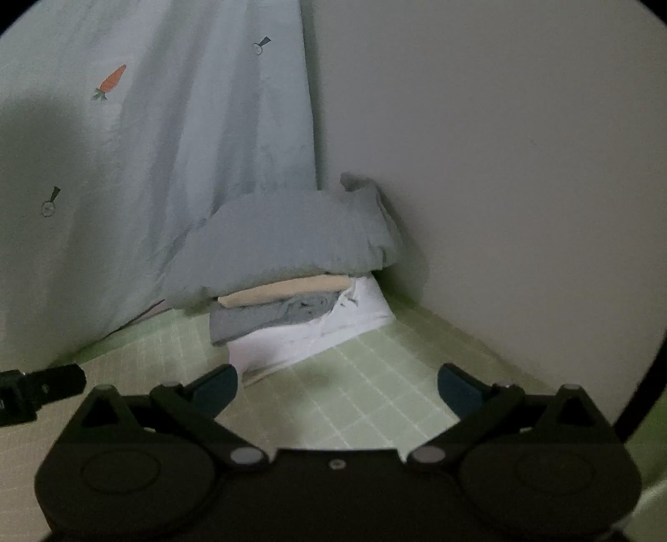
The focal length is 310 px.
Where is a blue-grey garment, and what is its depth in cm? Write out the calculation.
Location: (228, 324)
Edge pixels: (209, 324), (324, 314)
Apparent size = √((324 − 209)² + (324 − 314)²) = 115 px
Physical size ≈ 17.7 cm
Depth = focal length × physical size ÷ apparent size = 310 × 17.7 ÷ 115 = 47.7 cm
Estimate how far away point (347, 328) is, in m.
0.493
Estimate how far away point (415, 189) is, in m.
0.447
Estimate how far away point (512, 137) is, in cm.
28.5
